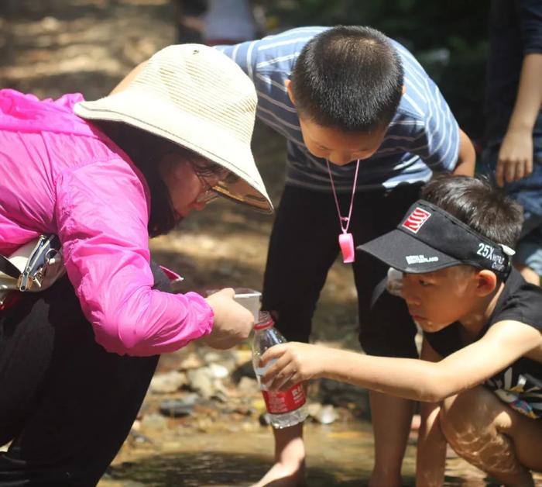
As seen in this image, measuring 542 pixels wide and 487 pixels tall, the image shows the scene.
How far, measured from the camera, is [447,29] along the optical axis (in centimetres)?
926

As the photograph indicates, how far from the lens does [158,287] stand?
280cm

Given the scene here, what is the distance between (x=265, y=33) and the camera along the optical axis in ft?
32.9

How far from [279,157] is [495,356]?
5484 millimetres

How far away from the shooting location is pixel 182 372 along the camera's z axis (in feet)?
15.6

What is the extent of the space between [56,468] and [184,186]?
82 cm

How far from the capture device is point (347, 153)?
10.2ft

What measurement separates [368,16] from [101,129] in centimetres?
768

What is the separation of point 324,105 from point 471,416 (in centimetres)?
106

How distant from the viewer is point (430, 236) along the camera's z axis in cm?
316

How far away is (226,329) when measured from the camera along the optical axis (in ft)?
9.07

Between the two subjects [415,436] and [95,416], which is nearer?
[95,416]

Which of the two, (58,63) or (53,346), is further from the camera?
(58,63)

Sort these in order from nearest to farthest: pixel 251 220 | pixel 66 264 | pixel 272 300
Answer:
pixel 66 264 < pixel 272 300 < pixel 251 220

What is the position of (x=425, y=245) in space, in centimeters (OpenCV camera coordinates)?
(47, 1, 316)

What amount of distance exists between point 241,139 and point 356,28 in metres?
0.66

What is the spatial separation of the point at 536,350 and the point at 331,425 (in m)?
1.36

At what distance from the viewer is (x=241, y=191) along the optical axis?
9.83 ft

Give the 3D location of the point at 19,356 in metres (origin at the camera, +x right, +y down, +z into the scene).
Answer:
(-0.66, 0.29, 2.73)

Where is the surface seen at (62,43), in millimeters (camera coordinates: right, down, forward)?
(-2745, -2623, 13750)

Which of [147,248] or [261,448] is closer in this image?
[147,248]

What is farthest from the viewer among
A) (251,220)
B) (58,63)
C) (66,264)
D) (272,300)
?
(58,63)

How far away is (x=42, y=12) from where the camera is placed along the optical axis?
16.2m
